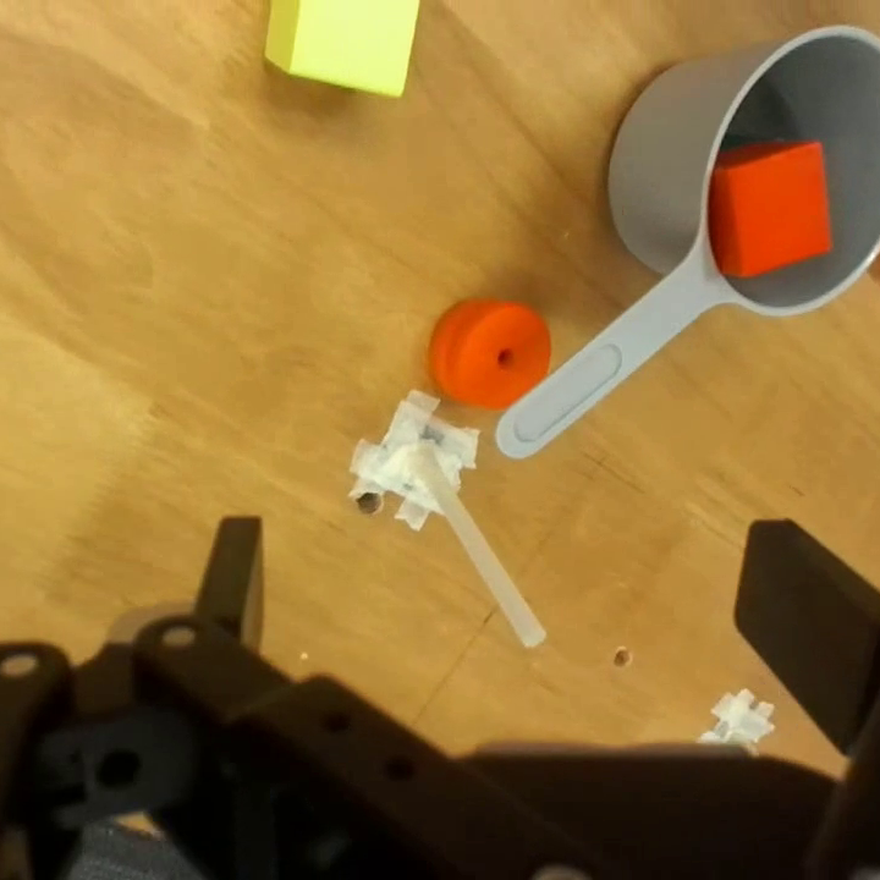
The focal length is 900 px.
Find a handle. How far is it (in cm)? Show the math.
Location: (678, 297)
Endpoints: (502, 451), (705, 277)
Apparent size = sqrt((705 - 502)**2 + (451 - 277)**2) = 267 px
True size ~ 8.1 cm
Distance = focal length * true size / apparent size = 900 * 8.1 / 267 = 27.3 cm
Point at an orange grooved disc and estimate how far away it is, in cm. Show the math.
Location: (489, 352)
Endpoints: (428, 354), (549, 354)
Apparent size = 549 - 428 = 121 px
True size ~ 4.1 cm
Distance = focal length * true size / apparent size = 900 * 4.1 / 121 = 30.5 cm
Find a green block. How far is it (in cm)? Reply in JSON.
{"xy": [342, 40], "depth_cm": 24.1}
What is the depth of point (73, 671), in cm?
11.2
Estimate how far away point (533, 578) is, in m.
0.368
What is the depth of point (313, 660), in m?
0.340
